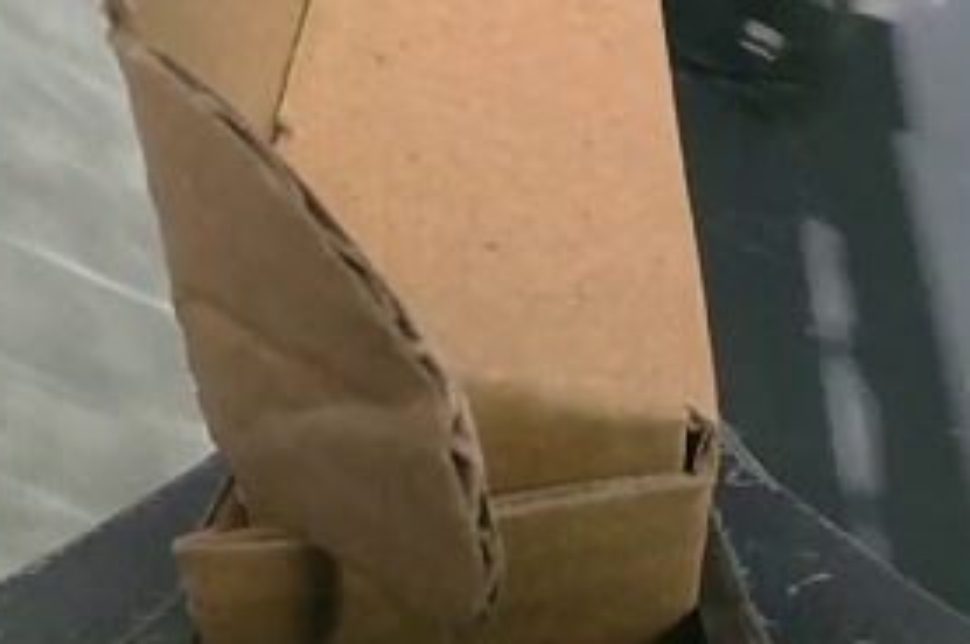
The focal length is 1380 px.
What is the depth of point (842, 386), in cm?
53.7
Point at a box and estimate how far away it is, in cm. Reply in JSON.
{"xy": [383, 5], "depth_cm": 10.9}
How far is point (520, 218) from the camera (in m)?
0.091
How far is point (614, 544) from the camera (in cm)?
7.8
